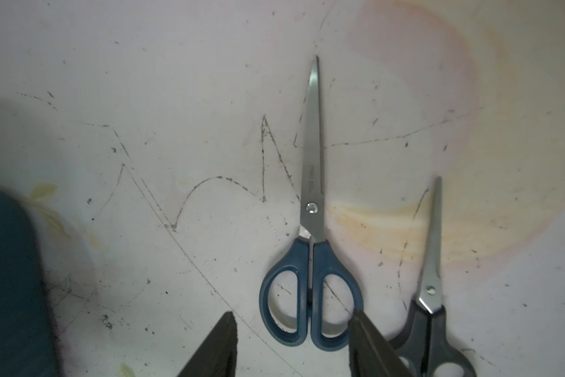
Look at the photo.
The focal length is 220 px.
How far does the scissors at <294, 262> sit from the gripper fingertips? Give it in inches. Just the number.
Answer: 1.9
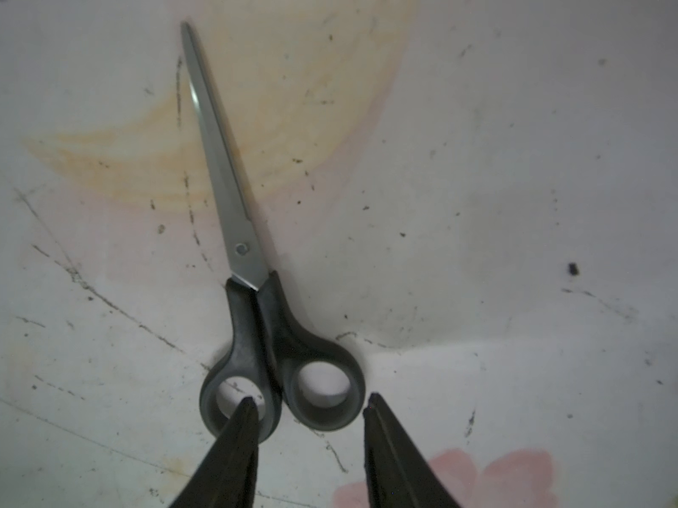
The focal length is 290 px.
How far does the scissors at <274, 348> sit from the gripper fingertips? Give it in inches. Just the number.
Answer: 0.9
